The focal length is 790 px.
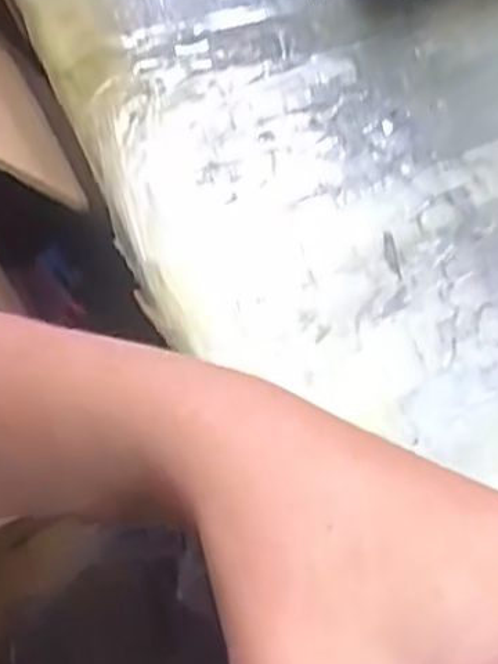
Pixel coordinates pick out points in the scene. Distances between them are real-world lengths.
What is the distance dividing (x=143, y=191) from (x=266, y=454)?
34.0 centimetres

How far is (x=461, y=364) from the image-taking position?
40.0cm

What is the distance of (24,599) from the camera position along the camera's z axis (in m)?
0.712

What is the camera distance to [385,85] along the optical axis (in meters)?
0.512

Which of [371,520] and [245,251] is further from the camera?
[245,251]

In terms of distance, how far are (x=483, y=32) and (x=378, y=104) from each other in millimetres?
91

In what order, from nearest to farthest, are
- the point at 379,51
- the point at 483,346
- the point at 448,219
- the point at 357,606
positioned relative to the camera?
the point at 357,606
the point at 483,346
the point at 448,219
the point at 379,51

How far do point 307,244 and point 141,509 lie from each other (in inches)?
10.21

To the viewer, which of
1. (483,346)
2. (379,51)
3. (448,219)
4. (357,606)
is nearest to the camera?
(357,606)

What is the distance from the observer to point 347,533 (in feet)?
0.473

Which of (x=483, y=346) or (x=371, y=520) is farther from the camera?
(x=483, y=346)

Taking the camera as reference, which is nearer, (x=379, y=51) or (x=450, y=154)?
(x=450, y=154)

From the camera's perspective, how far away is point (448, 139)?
1.600ft

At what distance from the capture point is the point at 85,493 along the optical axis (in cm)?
21.6

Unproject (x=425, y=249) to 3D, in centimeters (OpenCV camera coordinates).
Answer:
(9.6, -4.2, 44.0)

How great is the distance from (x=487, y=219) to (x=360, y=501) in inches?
13.04

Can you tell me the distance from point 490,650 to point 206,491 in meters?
0.064

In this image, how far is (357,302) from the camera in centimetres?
42.2

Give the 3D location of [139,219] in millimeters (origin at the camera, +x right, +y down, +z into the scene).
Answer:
(-60, -58, 471)

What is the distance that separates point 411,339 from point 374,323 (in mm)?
21

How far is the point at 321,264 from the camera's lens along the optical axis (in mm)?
435

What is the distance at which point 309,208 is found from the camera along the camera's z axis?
45.2 centimetres

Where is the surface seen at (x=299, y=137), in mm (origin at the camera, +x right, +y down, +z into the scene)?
(31, -107, 492)
